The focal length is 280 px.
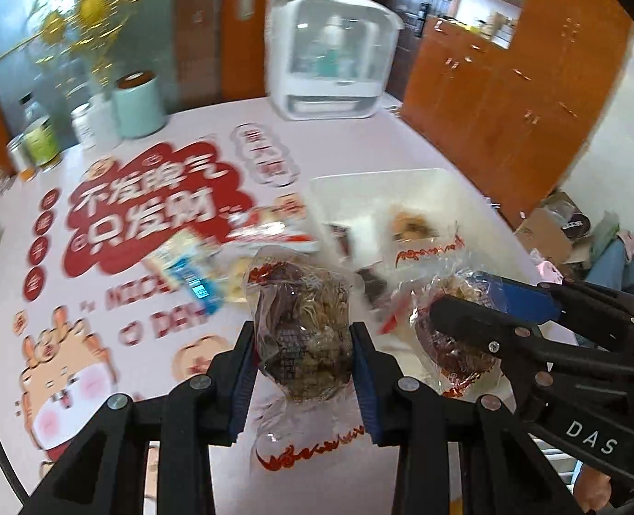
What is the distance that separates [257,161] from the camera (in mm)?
468

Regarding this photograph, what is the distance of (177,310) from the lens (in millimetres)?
293

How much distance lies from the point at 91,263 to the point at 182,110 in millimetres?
497

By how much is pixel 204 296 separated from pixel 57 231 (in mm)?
314

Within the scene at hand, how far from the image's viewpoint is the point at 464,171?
175.7 centimetres

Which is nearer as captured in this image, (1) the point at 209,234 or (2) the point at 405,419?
(2) the point at 405,419

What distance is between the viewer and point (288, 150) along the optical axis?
50.0cm

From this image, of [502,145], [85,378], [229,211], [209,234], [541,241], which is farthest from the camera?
[502,145]

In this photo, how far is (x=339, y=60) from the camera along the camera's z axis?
1.625ft

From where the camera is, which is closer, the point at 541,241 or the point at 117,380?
the point at 117,380

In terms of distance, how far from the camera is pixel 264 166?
18.18 inches

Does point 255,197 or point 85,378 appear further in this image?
point 255,197

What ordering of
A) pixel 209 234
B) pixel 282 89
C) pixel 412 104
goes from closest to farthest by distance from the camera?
1. pixel 209 234
2. pixel 282 89
3. pixel 412 104

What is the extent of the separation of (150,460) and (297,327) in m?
0.251

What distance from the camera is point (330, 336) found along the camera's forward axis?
9.7 centimetres

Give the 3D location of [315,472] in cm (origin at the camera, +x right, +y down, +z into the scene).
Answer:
(0.2, 21.1, 21.9)

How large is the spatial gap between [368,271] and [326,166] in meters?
0.232

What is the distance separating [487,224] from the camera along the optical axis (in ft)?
1.114

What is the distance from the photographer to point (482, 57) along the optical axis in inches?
48.07

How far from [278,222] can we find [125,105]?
1.450ft

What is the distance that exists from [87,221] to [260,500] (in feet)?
1.496

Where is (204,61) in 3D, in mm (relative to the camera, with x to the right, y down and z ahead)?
(-261, -472, 517)

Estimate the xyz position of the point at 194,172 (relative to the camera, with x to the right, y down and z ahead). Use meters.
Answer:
(-0.206, -0.146, 0.431)
